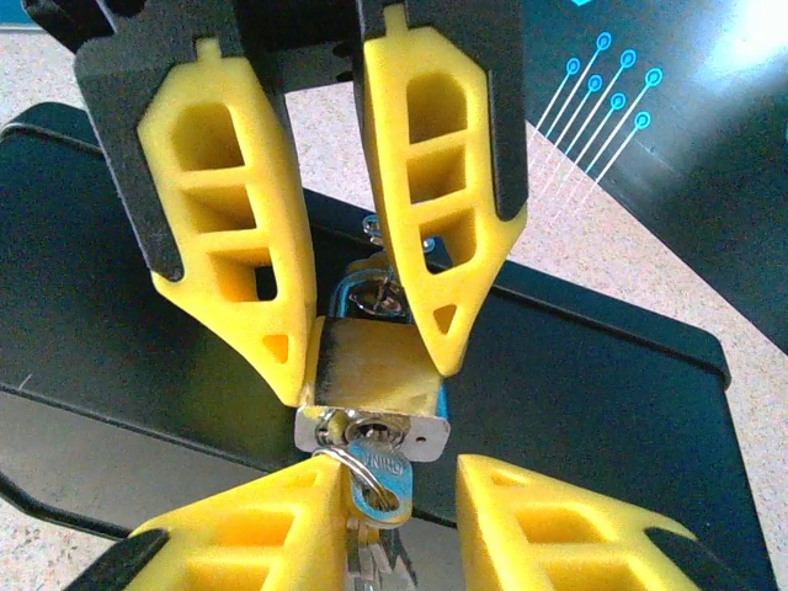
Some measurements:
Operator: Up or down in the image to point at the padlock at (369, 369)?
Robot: Up, in the image.
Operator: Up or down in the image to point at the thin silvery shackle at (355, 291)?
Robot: Up, in the image.
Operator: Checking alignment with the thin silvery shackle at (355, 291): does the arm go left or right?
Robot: My answer: left.
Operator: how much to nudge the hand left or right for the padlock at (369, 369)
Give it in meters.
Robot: 0.007 metres to the left, more or less.
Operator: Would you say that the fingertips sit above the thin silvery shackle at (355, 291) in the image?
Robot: No.
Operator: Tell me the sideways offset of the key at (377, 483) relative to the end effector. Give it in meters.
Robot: About 0.005 metres to the left, I think.
